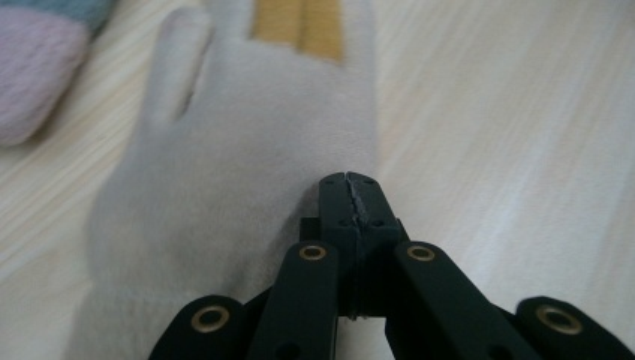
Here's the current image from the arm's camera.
[request] For this image, is the point at <408, 33> less than 30 centimeters away from the camera? True or false?
[reply] True.
[request] How much distance lies between the point at <26, 147> and the cream glove at <247, 150>, point to point?
[reply] Approximately 8.5 centimeters.
[request] How far from the point at <478, 35> is the point at <418, 176>?
[reply] Approximately 7.8 centimeters.
[request] In this photo, does the point at <418, 176> lie less than 7 centimeters from the point the shot was taken from? True or false?
[reply] False.
[request] Estimate the distance between the camera and the cream glove at <247, 150>.
[reply] Approximately 10.1 centimeters.
[request] Guess how far the point at <26, 147> is from the lens.
[reply] Approximately 11.6 centimeters.
[request] In this picture, how far from the camera is the point at <478, 35>?
[reply] Approximately 14.7 centimeters.
[request] Checking: how far is the point at <283, 125> from my camera right now?
[reply] Approximately 10.8 centimeters.
